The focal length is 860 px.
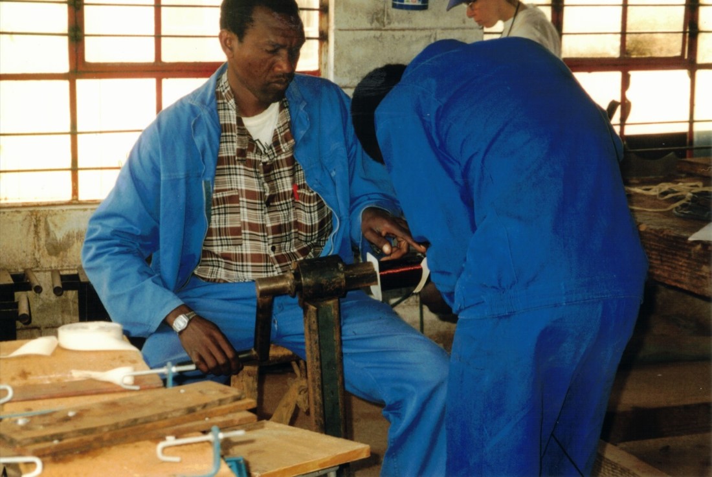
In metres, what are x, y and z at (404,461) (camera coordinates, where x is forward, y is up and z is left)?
(2.59, -0.67, -0.15)

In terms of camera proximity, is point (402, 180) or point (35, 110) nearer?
point (402, 180)

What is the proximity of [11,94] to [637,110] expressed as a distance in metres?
3.66

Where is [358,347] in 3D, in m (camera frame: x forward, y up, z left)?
(2.75, -0.35, -0.01)

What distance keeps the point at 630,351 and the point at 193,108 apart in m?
2.58

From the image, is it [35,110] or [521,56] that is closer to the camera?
[521,56]

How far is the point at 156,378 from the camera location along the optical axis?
1.63 metres

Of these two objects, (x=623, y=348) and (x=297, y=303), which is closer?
(x=623, y=348)

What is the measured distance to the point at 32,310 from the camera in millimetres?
4238

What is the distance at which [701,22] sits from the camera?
5.37 metres

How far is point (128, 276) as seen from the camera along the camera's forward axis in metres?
2.71

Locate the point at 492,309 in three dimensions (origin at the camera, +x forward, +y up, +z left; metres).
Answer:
(2.08, -0.17, -0.33)

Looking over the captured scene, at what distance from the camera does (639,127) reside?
5406 mm

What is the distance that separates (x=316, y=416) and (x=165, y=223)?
799 mm

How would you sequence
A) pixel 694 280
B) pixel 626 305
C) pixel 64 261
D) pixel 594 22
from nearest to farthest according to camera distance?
pixel 626 305, pixel 694 280, pixel 64 261, pixel 594 22

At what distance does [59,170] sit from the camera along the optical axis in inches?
173

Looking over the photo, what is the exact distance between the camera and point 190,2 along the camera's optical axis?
438cm

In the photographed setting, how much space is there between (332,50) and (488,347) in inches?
102

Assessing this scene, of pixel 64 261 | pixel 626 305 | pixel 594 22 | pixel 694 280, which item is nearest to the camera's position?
pixel 626 305

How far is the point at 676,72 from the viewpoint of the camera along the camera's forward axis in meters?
5.38

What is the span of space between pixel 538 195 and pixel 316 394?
910mm

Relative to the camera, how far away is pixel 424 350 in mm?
2688

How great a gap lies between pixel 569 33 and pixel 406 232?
2.87 meters
